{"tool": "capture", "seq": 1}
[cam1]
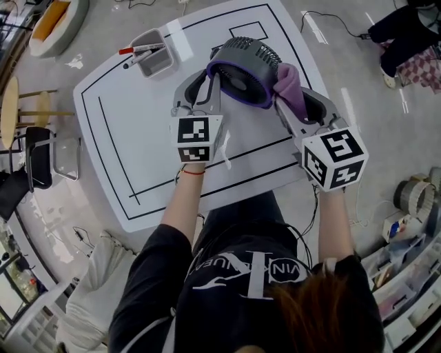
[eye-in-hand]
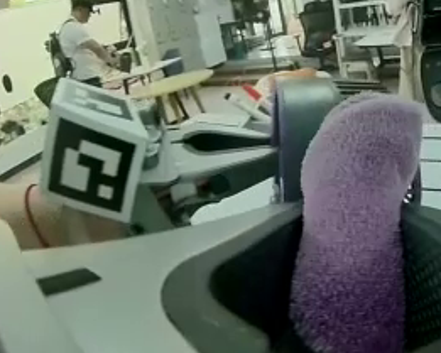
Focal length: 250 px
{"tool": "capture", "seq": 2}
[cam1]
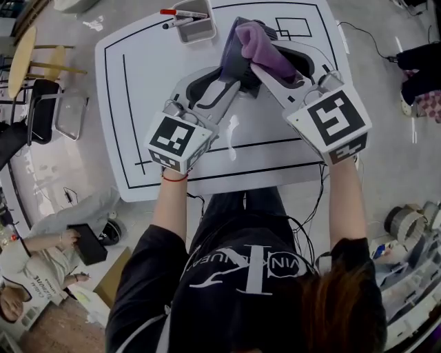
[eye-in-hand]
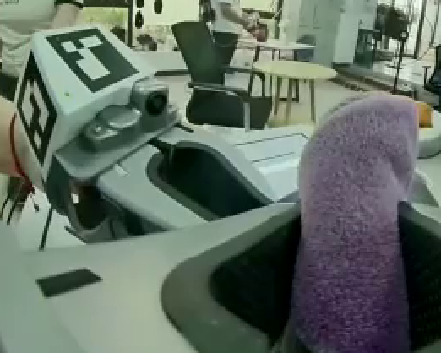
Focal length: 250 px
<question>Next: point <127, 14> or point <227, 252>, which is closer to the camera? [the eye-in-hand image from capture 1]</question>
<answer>Point <227, 252> is the nearer one.</answer>
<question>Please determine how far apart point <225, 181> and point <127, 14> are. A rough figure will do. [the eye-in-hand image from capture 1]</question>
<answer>~5.20 metres</answer>
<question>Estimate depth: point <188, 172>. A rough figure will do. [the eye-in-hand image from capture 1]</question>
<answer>It's 0.22 metres away.</answer>
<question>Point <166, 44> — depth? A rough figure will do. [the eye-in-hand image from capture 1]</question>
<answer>4.35 metres from the camera.</answer>
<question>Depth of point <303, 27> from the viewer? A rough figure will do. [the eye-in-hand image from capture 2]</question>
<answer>Maybe 3.87 metres.</answer>
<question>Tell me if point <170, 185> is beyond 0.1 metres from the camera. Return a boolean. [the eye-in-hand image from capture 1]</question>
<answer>True</answer>
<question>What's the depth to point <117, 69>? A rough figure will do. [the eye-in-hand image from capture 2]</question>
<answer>That's 0.20 metres.</answer>
